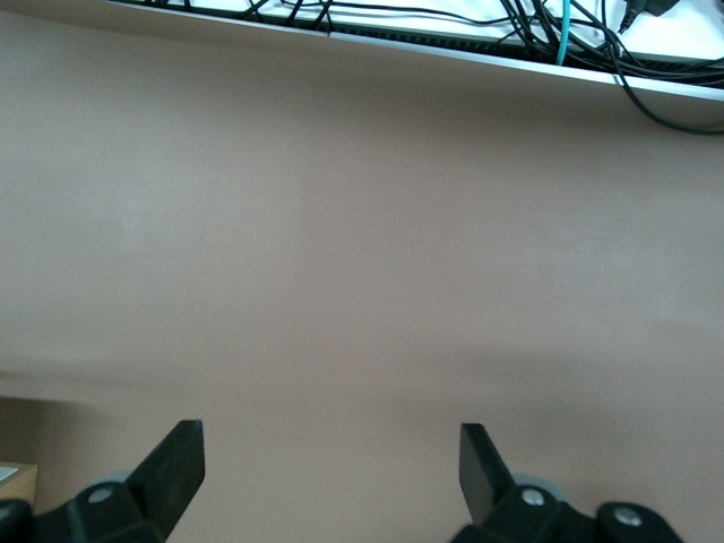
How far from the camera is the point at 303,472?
536 millimetres

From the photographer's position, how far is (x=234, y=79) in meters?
0.522

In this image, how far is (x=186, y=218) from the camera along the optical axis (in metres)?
0.523

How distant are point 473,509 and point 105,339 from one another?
20.53 inches

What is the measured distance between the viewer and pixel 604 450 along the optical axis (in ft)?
1.819

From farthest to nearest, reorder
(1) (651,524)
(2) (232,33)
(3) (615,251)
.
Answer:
(3) (615,251) → (2) (232,33) → (1) (651,524)

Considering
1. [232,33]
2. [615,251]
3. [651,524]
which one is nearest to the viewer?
[651,524]

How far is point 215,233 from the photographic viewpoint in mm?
525

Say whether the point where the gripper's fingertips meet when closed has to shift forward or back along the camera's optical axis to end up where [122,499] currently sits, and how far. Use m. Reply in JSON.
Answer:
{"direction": "back", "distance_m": 0.058}

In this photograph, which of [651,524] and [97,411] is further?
[97,411]

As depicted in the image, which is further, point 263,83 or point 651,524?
point 263,83

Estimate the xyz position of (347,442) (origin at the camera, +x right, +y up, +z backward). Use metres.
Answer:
(-0.021, -0.209, -0.538)

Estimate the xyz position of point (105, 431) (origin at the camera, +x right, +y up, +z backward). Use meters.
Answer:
(-0.313, -0.191, -0.524)

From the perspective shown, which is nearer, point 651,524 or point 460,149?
point 651,524

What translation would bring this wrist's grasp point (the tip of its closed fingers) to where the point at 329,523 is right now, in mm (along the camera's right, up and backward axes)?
(-33, -251, -376)

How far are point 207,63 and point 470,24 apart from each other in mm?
322

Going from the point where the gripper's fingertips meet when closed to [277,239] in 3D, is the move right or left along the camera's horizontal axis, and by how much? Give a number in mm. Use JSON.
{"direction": "left", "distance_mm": 94}

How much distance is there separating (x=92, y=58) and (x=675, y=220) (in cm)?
74.4

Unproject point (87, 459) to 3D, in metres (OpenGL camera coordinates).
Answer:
(-0.335, -0.226, -0.523)

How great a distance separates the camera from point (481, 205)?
540 millimetres

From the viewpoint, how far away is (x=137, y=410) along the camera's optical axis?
0.525 m

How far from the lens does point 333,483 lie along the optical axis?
1.766 feet

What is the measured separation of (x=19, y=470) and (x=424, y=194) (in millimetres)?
573

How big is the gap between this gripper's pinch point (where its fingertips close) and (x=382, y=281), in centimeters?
37.7

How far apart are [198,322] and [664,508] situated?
0.637 m

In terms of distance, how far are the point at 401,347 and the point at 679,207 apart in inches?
15.64

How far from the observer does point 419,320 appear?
0.539m
